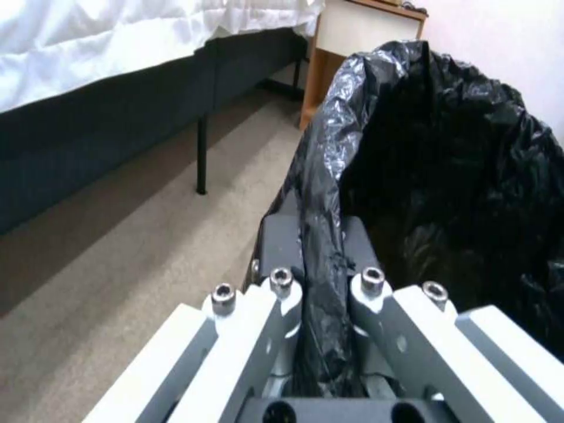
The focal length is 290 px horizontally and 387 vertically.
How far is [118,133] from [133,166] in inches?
17.34

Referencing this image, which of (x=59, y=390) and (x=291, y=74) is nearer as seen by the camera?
(x=59, y=390)

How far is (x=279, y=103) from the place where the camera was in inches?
59.81

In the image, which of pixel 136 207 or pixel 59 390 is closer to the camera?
pixel 59 390

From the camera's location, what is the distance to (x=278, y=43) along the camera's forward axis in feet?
3.48

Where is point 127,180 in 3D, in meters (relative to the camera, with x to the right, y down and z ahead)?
(-0.423, -0.060, 0.779)

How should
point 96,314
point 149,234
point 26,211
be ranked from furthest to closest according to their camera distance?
point 149,234
point 96,314
point 26,211

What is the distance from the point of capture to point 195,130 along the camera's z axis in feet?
3.56

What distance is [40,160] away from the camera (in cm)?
33.5

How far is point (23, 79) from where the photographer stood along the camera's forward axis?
26.8 centimetres

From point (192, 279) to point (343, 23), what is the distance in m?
0.93

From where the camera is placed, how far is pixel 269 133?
1.21 meters

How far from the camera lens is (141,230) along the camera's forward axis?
0.66 meters

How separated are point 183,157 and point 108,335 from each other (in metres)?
0.54

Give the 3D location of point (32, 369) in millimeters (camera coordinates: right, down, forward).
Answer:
(-366, 176, 414)

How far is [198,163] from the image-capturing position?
78.6 centimetres

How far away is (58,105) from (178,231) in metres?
0.37

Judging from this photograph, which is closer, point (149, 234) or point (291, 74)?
point (149, 234)

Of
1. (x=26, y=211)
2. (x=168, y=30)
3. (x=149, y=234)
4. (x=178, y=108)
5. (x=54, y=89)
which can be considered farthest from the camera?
(x=149, y=234)

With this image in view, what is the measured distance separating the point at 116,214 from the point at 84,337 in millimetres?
271

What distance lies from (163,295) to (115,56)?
1.102 ft

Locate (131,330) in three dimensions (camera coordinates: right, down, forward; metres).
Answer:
(-0.259, 0.156, 0.489)

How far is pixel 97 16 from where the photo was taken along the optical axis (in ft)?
1.01
